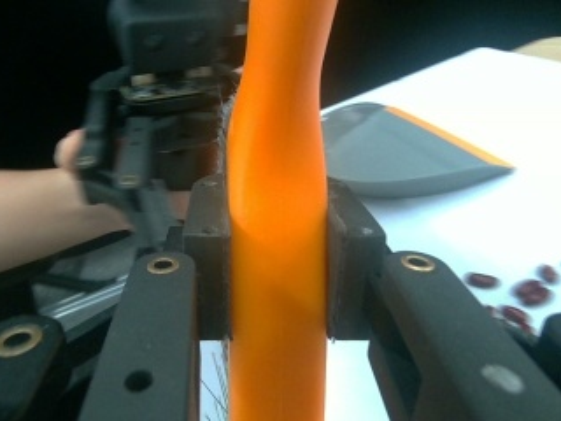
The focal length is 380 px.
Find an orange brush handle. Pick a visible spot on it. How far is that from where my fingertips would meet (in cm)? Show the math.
Where the fingertips would meet: at (269, 232), depth: about 11.2 cm
Orange brush handle: at (277, 195), depth: about 7.5 cm
Ahead = object depth - fingertip depth = 7.5 - 11.2 = -3.7 cm
Right of the fingertips: about -0.1 cm
Down from the fingertips: about -0.9 cm
Straight-line distance = sqrt(ahead^2 + right^2 + down^2) = sqrt((-3.7)^2 + (-0.1)^2 + (-0.9)^2) = 3.8 cm
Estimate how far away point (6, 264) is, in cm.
32.2
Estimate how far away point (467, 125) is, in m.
0.381
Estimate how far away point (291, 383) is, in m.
0.084
